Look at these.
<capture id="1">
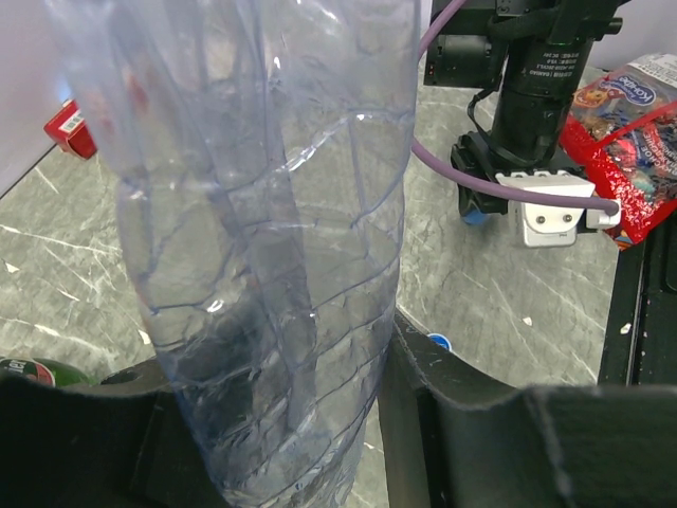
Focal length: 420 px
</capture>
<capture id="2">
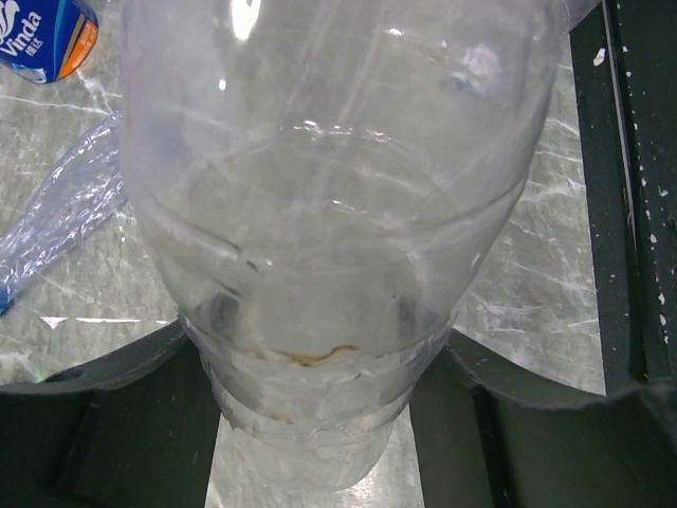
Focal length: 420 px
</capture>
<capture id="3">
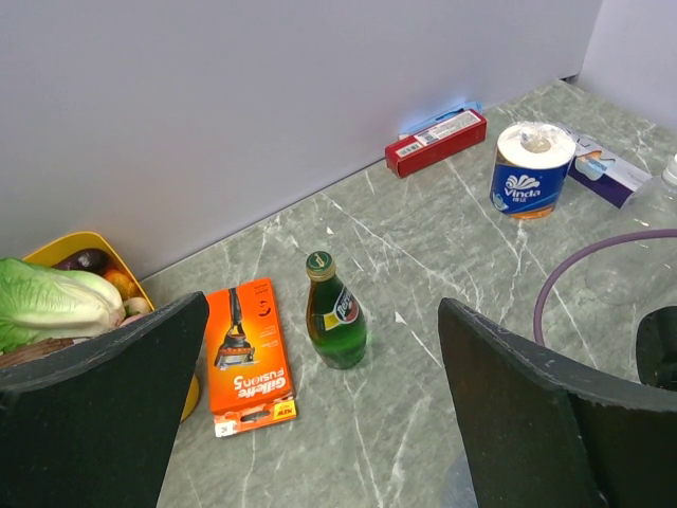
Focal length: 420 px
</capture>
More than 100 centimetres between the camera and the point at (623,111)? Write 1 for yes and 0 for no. 0
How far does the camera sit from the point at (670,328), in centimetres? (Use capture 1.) Somewhere near 40.4 centimetres.
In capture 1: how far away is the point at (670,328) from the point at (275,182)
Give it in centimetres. 48.2 centimetres or so.
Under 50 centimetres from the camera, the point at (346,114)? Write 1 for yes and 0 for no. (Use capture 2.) 1
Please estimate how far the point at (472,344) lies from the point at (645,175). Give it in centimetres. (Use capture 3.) ~66.3 centimetres
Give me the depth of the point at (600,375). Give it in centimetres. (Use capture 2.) Roughly 25.1 centimetres.
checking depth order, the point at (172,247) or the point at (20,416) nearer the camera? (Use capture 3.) the point at (20,416)
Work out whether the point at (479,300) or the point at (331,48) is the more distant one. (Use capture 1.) The point at (479,300) is the more distant one.
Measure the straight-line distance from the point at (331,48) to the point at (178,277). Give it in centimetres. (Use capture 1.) Roughly 4.4 centimetres in a straight line.
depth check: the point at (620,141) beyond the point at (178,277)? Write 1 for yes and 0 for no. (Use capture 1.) 1
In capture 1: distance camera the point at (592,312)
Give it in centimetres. About 41.6 centimetres.
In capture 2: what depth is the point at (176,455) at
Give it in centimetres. Approximately 9.4 centimetres.
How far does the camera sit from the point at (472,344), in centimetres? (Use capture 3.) That's 11.1 centimetres.
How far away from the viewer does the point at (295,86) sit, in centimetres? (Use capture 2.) About 30.2 centimetres from the camera.
